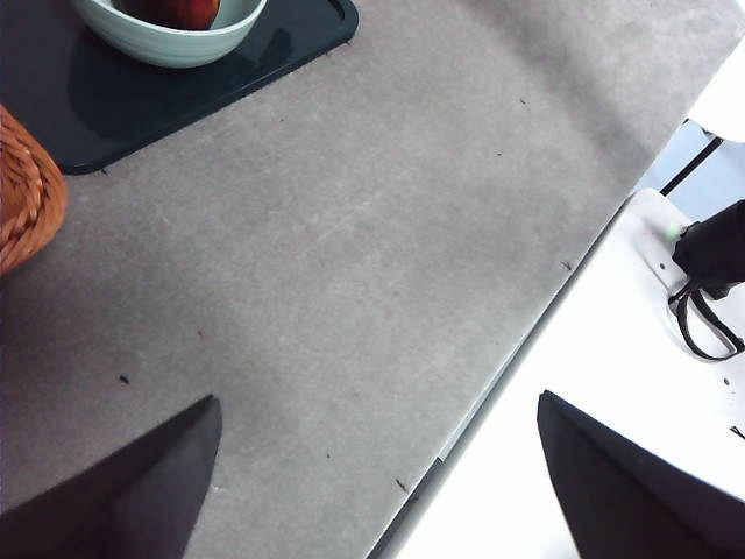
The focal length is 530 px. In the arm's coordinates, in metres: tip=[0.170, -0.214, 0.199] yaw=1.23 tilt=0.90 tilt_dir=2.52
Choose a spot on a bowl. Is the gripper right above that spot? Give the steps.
Bowl: at (176, 47)
Going straight down, the gripper lands at: (268, 497)
Gap right in the image ≈ -0.083 m
Gap up in the image ≈ 0.218 m
Image right, in the arm's axes = (cos(yaw), sin(yaw)) = (cos(1.23), sin(1.23)) = (0.334, 0.942)
Image up, in the arm's axes = (-sin(yaw), cos(yaw)) = (-0.942, 0.334)
Move = gap right × image right + gap up × image up = -0.083 × (0.334, 0.942) + 0.218 × (-0.942, 0.334) = (-0.233, -0.005) m
New position = tip + move = (0.170, -0.214) + (-0.233, -0.005) = (-0.063, -0.219) m
Length of the move = √((-0.233)² + (-0.005)²) = 0.233 m
Lined up (within 0.02 m)? 0.233 ≥ 0.02, so no
